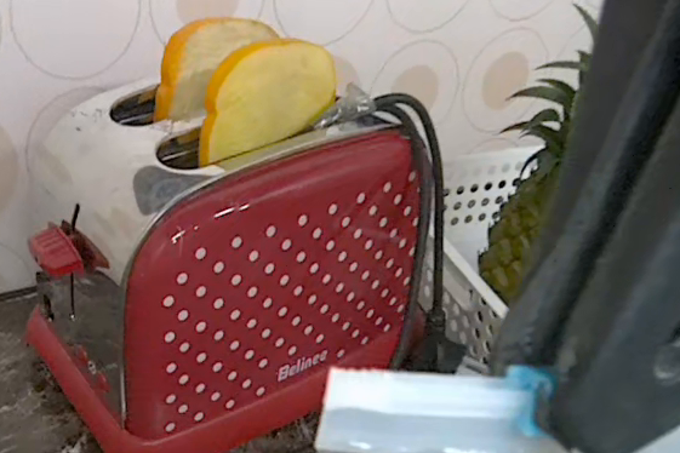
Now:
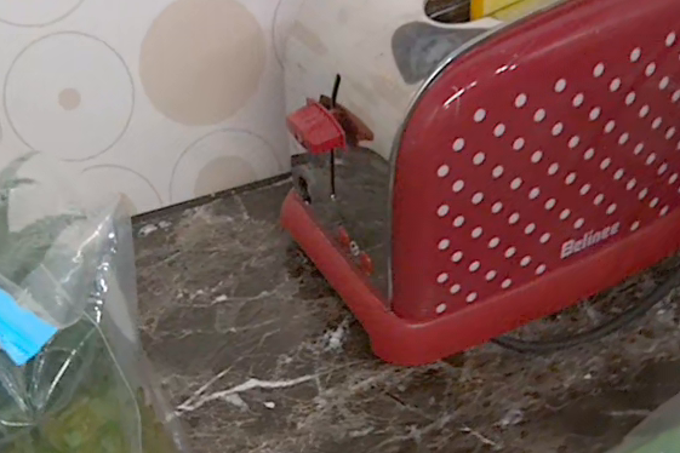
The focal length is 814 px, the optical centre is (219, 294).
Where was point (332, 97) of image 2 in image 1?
[72, 224]
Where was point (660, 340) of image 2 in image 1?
out of view
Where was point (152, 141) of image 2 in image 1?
out of view
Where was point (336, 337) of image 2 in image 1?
out of view
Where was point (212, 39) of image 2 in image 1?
out of view
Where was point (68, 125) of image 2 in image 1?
out of view
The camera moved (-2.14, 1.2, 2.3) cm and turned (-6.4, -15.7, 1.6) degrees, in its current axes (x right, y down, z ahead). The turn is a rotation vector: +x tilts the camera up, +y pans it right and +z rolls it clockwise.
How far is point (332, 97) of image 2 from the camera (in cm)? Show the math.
Match in image 1: (72, 224)
Lens distortion: small, but non-square pixels can throw off triangulation
Estimated depth ~ 48.5 cm
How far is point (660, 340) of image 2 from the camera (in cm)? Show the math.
Match in image 1: out of view, so can't triangulate
Estimated depth ~ 50.6 cm
